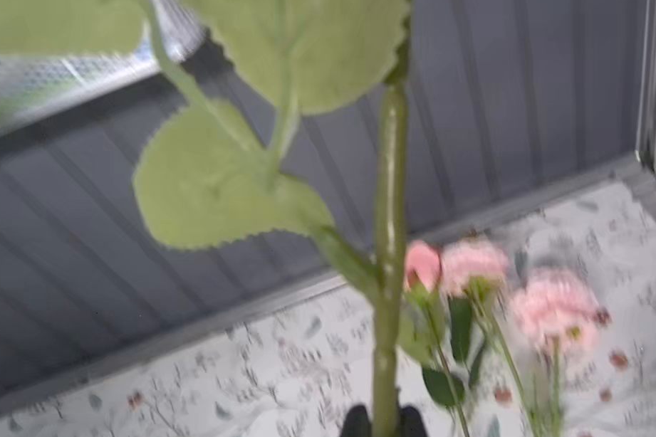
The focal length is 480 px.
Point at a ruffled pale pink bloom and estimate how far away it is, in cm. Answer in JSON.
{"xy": [555, 308], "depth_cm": 45.4}
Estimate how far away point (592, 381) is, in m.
0.42
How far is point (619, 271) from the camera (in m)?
0.48
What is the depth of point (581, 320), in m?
0.45
